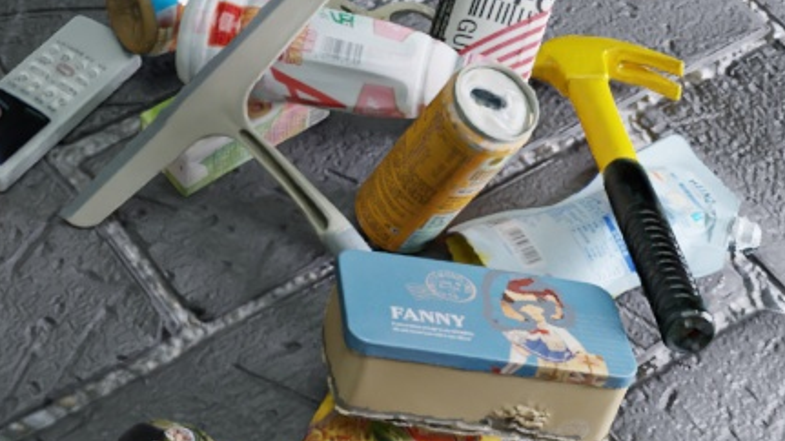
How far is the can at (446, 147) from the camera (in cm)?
101.7
